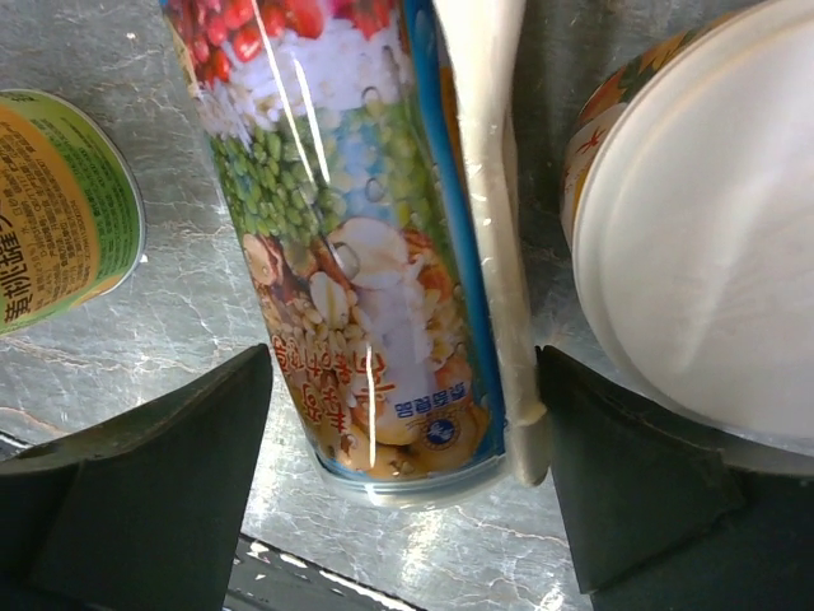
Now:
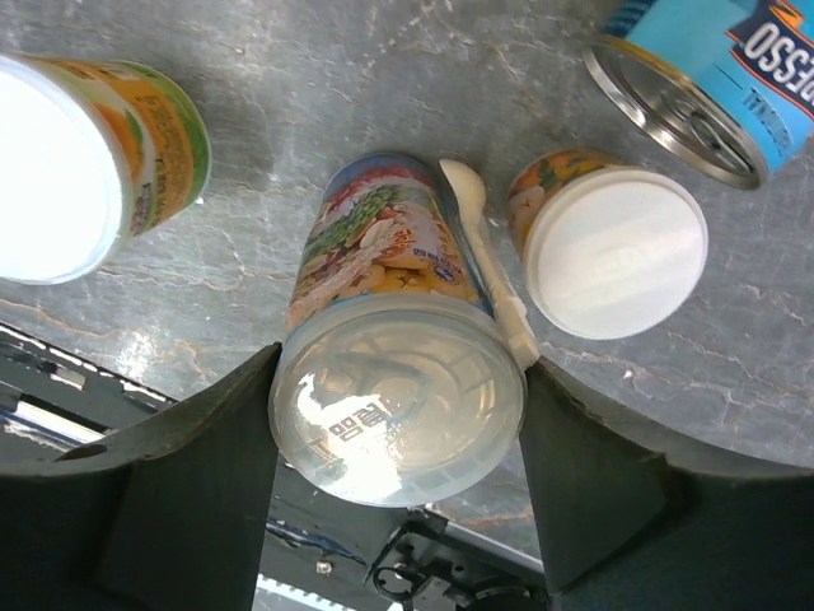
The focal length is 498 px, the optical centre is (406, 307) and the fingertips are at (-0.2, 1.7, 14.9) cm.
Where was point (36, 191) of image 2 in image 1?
out of view
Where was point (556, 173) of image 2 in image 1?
[653, 67]
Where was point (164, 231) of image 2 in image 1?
[115, 303]
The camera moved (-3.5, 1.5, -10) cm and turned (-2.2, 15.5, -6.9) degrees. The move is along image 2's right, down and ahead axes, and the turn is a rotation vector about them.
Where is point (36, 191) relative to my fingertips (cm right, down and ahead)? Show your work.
Same point in image 1: out of view, so can't triangulate
Depth by eye ≈ 16.2 cm
Right of the camera ≈ -12.2 cm
Down from the camera ≈ -3.8 cm
From the fingertips = (right, down, depth) - fingertips = (-12.2, -3.8, 16.2) - (-0.2, 1.7, 14.9) = (-12.0, -5.5, 1.3) cm
If I closed now, would that point be between the fingertips? no
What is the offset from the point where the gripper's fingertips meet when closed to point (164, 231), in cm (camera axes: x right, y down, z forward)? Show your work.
Same point in image 1: (115, 303)
Lens distortion: small
Corrected for the turn = (115, 303) rotated by (2.2, -15.5, 6.9) degrees = (-102, 228)
Disparity in x = -102 - 164 = -266 px
Pixels from centre = -102 - 406 = -508 px
Depth = (focal length * move right - pixels from centre * move ahead) / disparity = (498 * (-3.5) - (-508) * (-10)) / (-266) = (-1743 - 5080) / (-266) = -6823 / (-266) = 25.7 cm
Right of the camera ≈ -12.6 cm
Down from the camera ≈ -3.9 cm
From the fingertips = (right, down, depth) - fingertips = (-12.6, -3.9, 25.7) - (-0.2, 1.7, 14.9) = (-12.4, -5.6, 10.8) cm
If I closed now, would that point be between the fingertips? no
